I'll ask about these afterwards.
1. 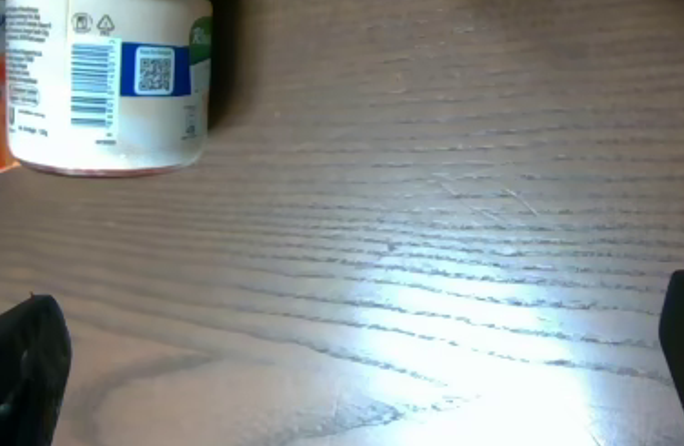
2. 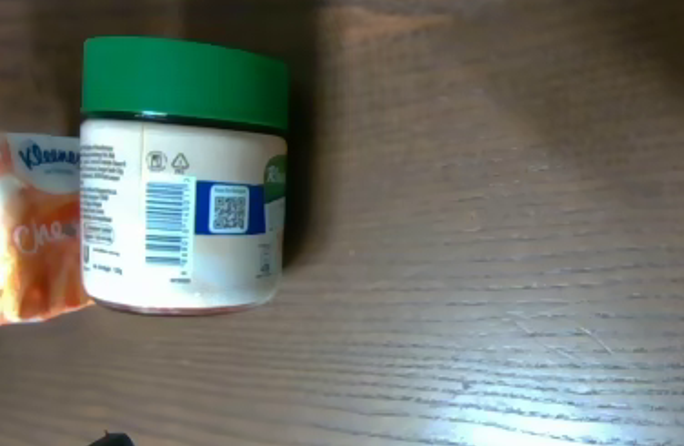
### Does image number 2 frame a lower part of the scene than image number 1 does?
No.

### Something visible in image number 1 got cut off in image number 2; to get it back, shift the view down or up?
Down.

